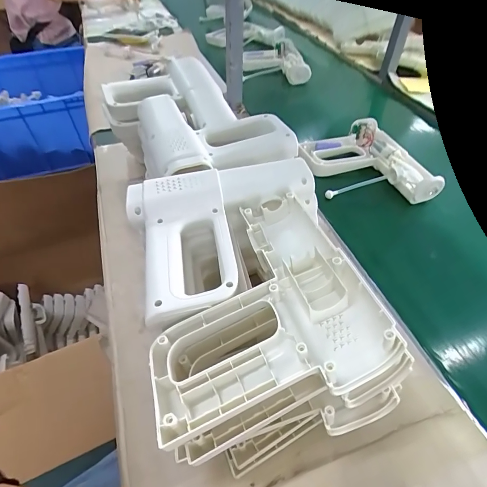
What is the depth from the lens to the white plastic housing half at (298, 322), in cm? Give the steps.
Edge pixels: (155, 340), (404, 342)
Physical span across the line of sight ≈ 22.5 cm
Apparent span = √((404 - 155)² + (342 - 340)²) = 249 px
Focal length ≈ 340 px
Distance = focal length · physical span / apparent span = 340 · 22.5 / 249 = 30.7 cm
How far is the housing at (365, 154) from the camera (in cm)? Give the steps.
Edge pixels: (299, 144), (445, 186)
Physical span across the line of sight ≈ 27.6 cm
Apparent span = √((445 - 299)² + (186 - 144)²) = 152 px
Distance = focal length · physical span / apparent span = 340 · 27.6 / 152 = 61.7 cm
